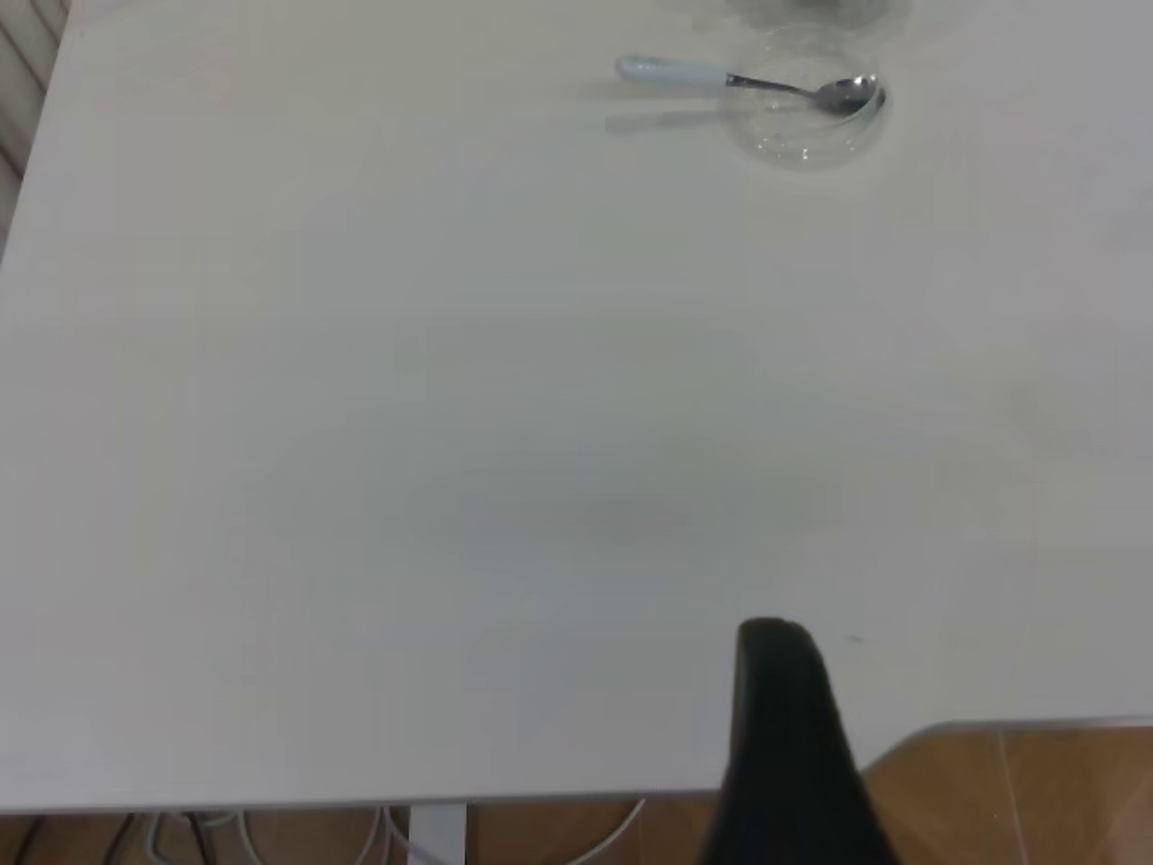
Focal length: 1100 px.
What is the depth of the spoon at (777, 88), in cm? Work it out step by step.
Real span ≈ 13.4 cm
Opposite edges: (621, 75), (870, 97)
Span in the image = √((870 - 621)² + (97 - 75)²) = 250 px
Distance from the camera = focal length × real span / span in the image = 1100 × 13.4 / 250 = 59.0 cm
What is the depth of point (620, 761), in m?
0.45
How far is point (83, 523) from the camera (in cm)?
50.7
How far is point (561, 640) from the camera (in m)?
0.48
